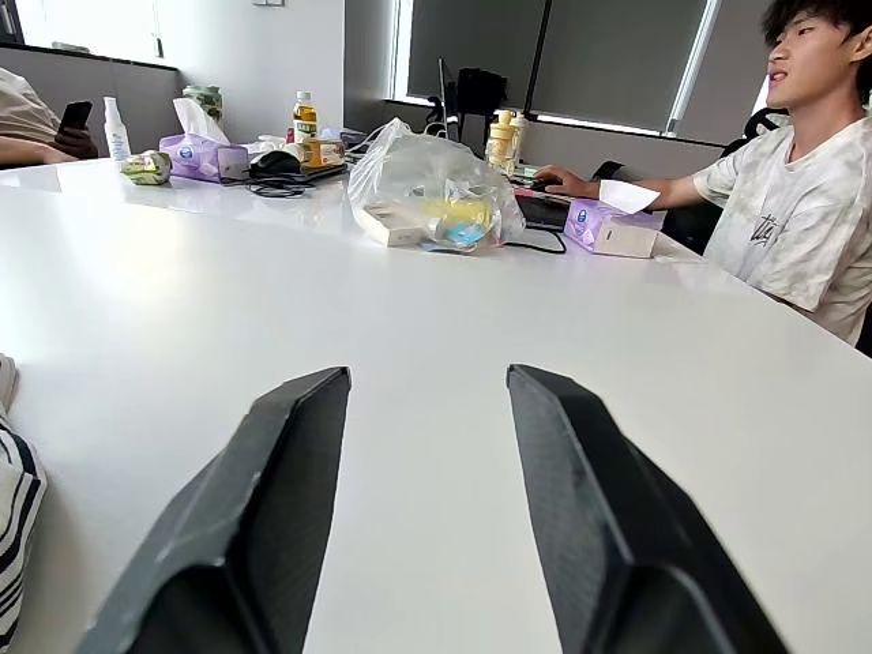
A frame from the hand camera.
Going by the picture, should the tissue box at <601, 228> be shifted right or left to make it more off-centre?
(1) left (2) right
2
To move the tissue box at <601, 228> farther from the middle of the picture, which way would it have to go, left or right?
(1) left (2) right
2
